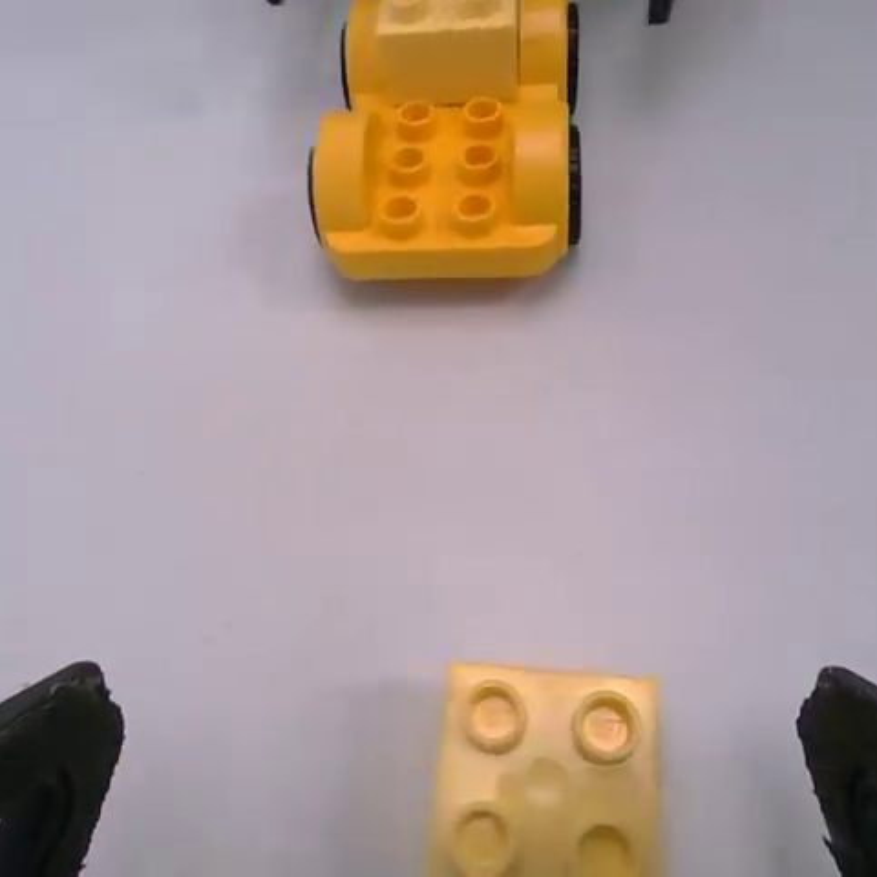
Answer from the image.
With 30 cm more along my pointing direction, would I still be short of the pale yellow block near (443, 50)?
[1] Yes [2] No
2
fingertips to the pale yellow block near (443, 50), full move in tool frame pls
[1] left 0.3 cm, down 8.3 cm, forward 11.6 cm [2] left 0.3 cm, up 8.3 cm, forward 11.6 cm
2
